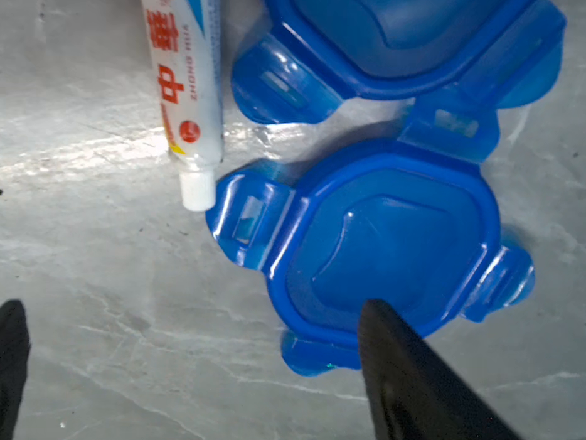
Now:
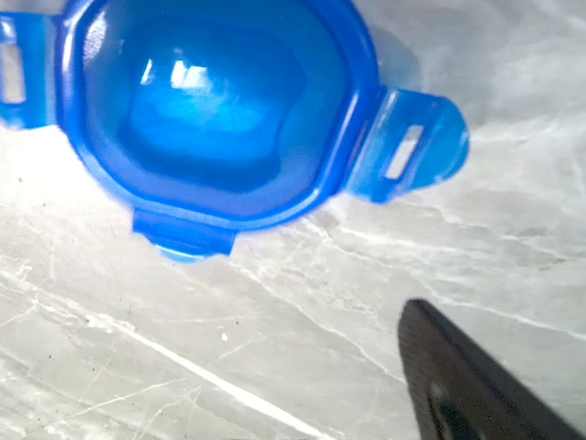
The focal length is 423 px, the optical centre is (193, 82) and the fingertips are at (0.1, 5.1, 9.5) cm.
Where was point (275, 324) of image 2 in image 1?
[106, 410]
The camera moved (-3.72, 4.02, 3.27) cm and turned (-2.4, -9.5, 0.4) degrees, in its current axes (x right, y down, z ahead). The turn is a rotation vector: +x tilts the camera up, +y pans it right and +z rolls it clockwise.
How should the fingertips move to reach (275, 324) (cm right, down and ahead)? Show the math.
In image 1: (106, 410)
Lens distortion: small
Without the rotation = (106, 410) rotated by (2.4, 9.5, -0.4) degrees = (181, 377)
Parallax in x = 181 - 275 = -94 px
Pixels from centre = 181 - 193 = -12 px
Depth = (focal length * move right - pixels from centre * move ahead) / parallax = (423 * (-3.72) - (-12) * 3.27) / (-94) = (-1573.56 - (-39.24)) / (-94) = -1534.32 / (-94) = 16.3 cm
Right of the camera ≈ 3.2 cm
Down from the camera ≈ 8.7 cm
Offset = (right, down, depth) - fingertips = (3.2, 8.7, 16.3) - (0.1, 5.1, 9.5) = (3.1, 3.6, 6.8) cm
Would the fingertips close on that exact spot? no
